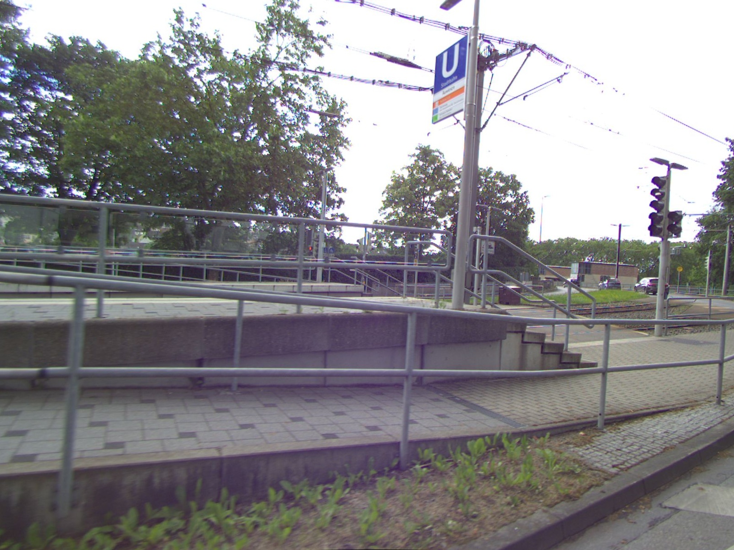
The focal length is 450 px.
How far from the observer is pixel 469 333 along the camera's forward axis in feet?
17.5

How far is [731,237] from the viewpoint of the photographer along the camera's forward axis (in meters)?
61.3

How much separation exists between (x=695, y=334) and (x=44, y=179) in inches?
1483

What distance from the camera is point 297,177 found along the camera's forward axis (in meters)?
21.5

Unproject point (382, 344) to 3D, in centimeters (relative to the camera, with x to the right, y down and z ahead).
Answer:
(17, 71, 477)

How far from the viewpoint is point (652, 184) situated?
10783 mm

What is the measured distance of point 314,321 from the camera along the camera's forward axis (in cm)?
439

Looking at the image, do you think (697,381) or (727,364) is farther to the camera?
(727,364)

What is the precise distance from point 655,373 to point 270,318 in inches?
219

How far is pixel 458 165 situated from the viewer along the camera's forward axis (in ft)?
18.1

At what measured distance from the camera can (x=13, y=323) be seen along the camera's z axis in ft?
11.1

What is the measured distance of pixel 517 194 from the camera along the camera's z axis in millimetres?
39987

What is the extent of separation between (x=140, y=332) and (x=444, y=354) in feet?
10.5

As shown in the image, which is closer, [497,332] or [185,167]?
[497,332]

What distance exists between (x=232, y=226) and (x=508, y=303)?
68.1 ft

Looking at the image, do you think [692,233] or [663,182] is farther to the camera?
[692,233]

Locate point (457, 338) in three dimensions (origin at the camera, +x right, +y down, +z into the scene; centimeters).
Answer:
(106, 72, 528)

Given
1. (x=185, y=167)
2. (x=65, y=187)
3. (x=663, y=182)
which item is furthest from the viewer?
(x=65, y=187)

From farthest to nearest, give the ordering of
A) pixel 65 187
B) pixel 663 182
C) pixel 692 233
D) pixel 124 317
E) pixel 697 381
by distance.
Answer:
pixel 692 233 > pixel 65 187 > pixel 663 182 > pixel 697 381 > pixel 124 317

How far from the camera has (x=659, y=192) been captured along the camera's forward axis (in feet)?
35.5

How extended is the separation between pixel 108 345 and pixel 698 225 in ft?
229

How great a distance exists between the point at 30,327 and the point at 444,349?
3.93 meters

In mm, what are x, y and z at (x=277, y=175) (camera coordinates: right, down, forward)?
(-4108, -4401, 20886)
